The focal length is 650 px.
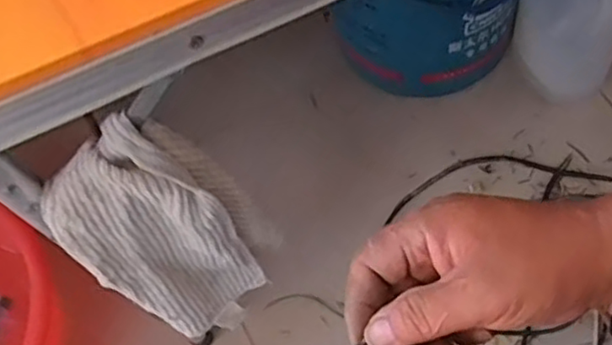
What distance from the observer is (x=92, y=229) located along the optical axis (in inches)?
18.82

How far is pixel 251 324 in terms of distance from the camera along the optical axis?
830mm

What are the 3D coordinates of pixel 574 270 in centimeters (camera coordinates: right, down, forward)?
(11.8, 4.3, 26.7)

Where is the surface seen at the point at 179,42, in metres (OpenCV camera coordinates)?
(-0.066, -0.071, 0.391)

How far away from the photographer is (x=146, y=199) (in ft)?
1.55

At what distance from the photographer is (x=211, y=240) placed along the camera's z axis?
0.52 metres

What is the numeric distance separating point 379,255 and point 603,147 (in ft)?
2.15

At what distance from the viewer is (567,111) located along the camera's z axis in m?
0.86

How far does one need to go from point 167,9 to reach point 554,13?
1.783 ft

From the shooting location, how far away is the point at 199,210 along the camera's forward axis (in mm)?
491

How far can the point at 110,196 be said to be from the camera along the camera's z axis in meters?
0.46

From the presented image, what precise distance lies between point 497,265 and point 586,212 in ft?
0.16

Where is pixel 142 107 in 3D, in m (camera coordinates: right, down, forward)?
(-0.097, -0.038, 0.436)

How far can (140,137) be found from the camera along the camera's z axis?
17.14 inches

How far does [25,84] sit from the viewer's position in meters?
0.36

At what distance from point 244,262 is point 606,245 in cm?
37.1
